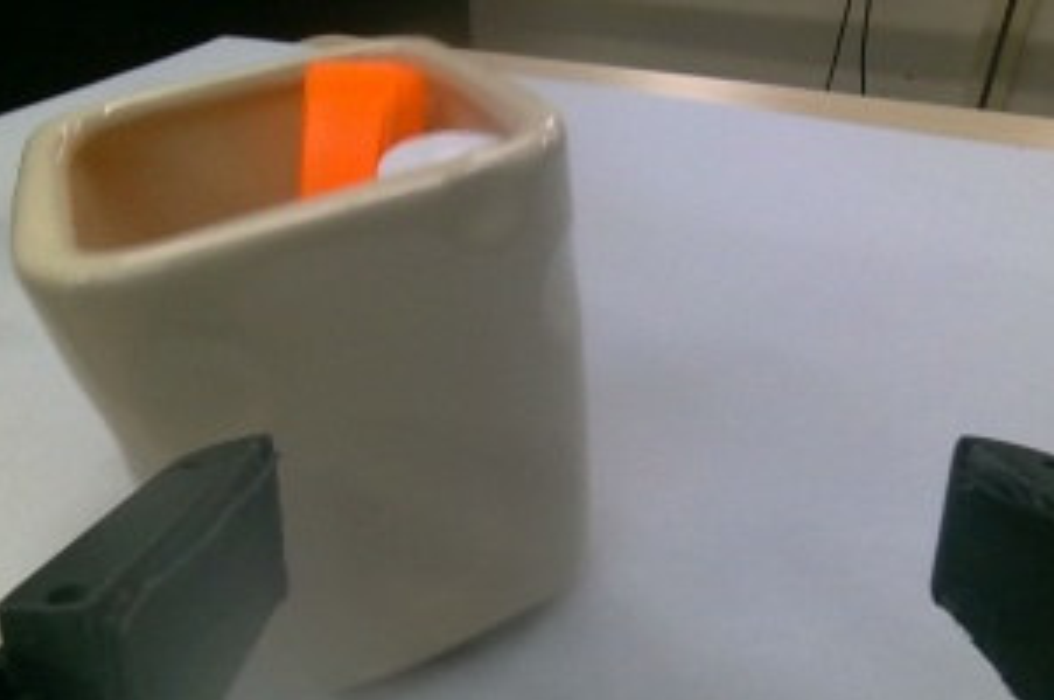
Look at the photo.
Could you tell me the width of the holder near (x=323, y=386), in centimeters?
around 7.4cm
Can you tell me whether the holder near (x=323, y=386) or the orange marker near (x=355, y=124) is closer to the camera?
the holder
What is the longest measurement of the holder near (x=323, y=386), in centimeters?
around 12.6cm
